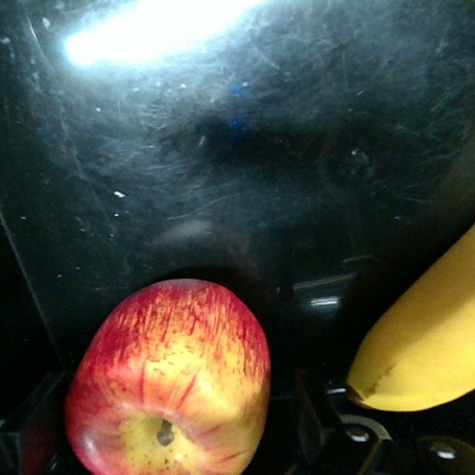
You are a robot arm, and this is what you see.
**A lid slides in horizontally and hides the banana only after hiding the apple. From which side of the image does it enter: right or left?**
left

**Would it be a mistake to describe the banana as being to the right of the apple in this photo?**
no

